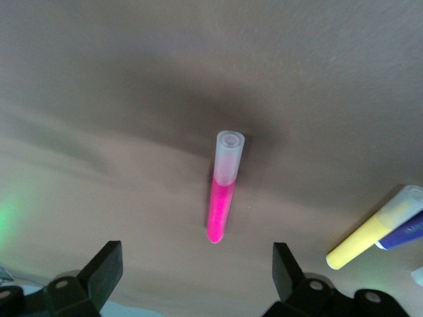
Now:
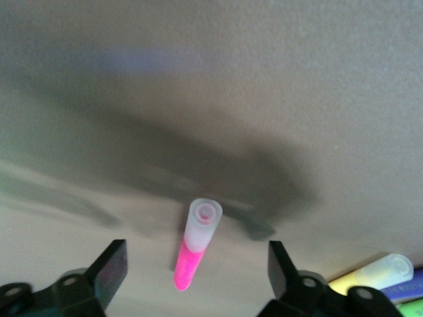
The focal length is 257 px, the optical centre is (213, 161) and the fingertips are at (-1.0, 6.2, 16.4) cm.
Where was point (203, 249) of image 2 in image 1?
[232, 181]
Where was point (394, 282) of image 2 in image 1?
[415, 210]
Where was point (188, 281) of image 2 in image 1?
[221, 230]
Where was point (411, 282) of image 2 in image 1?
out of view
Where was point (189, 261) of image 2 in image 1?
[220, 198]
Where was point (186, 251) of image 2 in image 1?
[216, 187]
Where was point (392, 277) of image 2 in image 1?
[412, 206]
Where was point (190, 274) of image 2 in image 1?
[222, 218]
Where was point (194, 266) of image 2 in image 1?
[225, 206]
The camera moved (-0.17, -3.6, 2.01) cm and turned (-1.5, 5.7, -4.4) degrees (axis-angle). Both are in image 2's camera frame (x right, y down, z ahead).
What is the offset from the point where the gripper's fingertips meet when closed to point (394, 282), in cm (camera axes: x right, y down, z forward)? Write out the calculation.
Match in image 1: (415, 210)
Lens distortion: small
Corrected for the turn = (415, 210) rotated by (1.5, -5.7, 4.4) degrees = (372, 213)
Shift in y = 213 - 282 = -69 px
Pixels from centre = 213 - 161 = 52 px
Depth = (focal length * move down - pixels from centre * move ahead) / shift = (257 * (-3.6) - 52 * 2.01) / (-69) = (-925.2 - 104.52) / (-69) = -1029.72 / (-69) = 14.9 cm
Right of the camera = (x - centre x) * depth / focal length = (394 - 213) * 14.9 / 257 = 10.5 cm
Down from the camera = (y - centre y) * depth / focal length = (282 - 161) * 14.9 / 257 = 7.0 cm
From the fingertips = (right, down, depth) - fingertips = (10.5, 7.0, 14.9) - (-1.0, 6.2, 16.4) = (11.5, 0.8, -1.5) cm
Between the fingers? no
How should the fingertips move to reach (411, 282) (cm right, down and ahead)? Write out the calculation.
Match in image 1: out of view, so can't triangulate
Depth ~ 16.6 cm
Right of the camera = (x - centre x) * depth / focal length = (411 - 213) * 16.6 / 257 = 12.8 cm
Down from the camera = (y - centre y) * depth / focal length = (282 - 161) * 16.6 / 257 = 7.8 cm
From the fingertips = (right, down, depth) - fingertips = (12.8, 7.8, 16.6) - (-1.0, 6.2, 16.4) = (13.8, 1.6, 0.2) cm
Between the fingers? no
